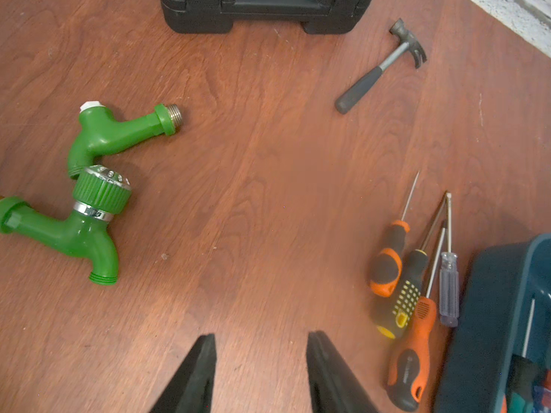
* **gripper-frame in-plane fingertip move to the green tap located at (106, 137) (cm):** left 13.9, up 3.1
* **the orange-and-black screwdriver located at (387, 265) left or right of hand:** right
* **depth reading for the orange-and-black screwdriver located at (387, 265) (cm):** 25.9
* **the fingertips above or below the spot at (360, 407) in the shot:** above
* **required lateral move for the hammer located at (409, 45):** right
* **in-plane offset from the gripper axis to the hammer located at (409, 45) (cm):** right 20.1, up 10.4
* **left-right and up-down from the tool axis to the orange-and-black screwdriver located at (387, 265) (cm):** right 12.6, down 9.1
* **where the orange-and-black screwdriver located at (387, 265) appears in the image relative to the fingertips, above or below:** above
